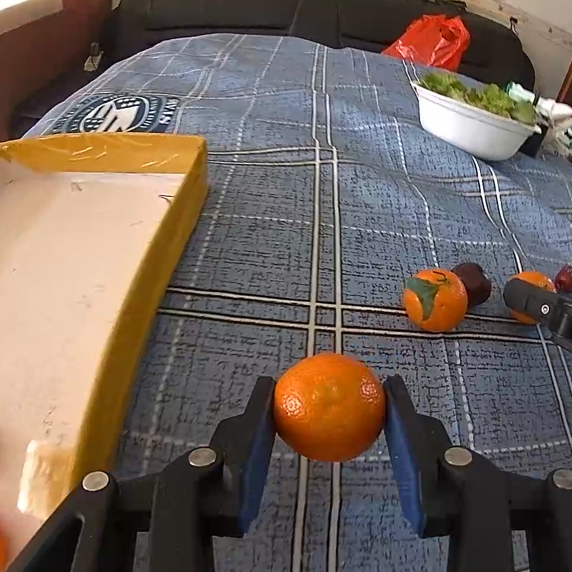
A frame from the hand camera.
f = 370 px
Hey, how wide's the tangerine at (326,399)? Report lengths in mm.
About 33 millimetres.
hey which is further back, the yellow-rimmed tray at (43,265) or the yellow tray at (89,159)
It's the yellow tray.
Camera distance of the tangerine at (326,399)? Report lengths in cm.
10.0 centimetres.
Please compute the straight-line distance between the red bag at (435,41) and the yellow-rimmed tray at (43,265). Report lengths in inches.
Best guess: 43.1 inches.
